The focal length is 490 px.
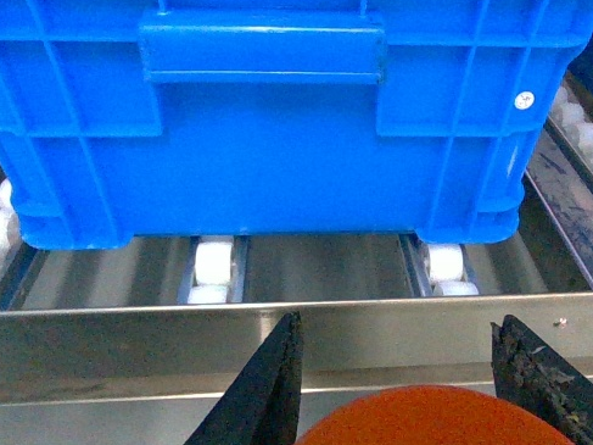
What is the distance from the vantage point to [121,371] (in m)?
0.284

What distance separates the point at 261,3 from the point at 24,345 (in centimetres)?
21.2

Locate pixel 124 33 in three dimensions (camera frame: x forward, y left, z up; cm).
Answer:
(20.7, 7.2, 8.0)

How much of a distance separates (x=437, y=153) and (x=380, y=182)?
0.117ft

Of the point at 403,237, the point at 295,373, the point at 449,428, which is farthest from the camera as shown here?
the point at 403,237

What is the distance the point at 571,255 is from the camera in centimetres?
30.5

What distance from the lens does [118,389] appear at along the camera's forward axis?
0.295 metres

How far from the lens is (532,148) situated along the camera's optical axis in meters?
0.259

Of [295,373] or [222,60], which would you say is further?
[222,60]

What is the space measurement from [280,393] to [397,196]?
21.4 centimetres

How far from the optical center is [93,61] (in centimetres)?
22.1

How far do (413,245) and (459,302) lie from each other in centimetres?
7.2

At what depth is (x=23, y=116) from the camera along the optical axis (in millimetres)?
240

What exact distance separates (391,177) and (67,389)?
0.224 metres

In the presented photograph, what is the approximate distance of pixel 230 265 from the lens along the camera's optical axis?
1.020 feet

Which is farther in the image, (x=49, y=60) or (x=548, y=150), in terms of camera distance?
(x=548, y=150)

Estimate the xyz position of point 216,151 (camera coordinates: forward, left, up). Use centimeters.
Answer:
(25.6, 4.2, 3.7)

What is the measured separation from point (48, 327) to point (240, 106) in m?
0.148

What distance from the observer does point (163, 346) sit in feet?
0.886

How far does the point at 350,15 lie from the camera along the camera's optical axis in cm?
20.1

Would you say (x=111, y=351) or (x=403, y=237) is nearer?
(x=111, y=351)

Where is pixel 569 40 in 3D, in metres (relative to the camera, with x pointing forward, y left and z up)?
(0.212, -0.125, 0.083)

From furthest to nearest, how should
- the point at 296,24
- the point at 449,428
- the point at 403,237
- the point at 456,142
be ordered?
the point at 403,237
the point at 456,142
the point at 296,24
the point at 449,428
